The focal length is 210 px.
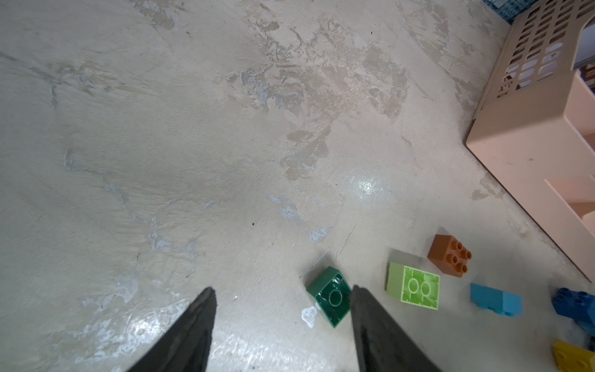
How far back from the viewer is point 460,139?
28.6cm

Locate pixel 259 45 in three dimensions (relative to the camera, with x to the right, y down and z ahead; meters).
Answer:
(-0.029, -0.131, 0.215)

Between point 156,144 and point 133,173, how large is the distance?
27 millimetres

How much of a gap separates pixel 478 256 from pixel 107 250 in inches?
15.37

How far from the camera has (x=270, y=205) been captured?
194 mm

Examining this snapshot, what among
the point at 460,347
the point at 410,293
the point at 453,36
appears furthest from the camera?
the point at 453,36

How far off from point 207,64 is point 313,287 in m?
0.215

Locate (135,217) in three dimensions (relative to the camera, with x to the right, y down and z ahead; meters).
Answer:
(-0.117, 0.027, 0.161)

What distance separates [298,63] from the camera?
0.742ft

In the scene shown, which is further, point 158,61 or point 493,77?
point 493,77

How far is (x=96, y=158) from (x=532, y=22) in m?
0.597

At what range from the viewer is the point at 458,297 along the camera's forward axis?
0.798 ft

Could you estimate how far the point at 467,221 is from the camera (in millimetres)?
266

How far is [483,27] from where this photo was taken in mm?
348

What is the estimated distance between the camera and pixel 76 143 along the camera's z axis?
15.7 centimetres

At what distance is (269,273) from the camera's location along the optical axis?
184mm

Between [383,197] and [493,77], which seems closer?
[383,197]

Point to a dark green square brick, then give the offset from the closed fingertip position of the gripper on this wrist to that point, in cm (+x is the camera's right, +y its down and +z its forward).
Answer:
(330,296), offset (3.6, 4.2, 8.3)
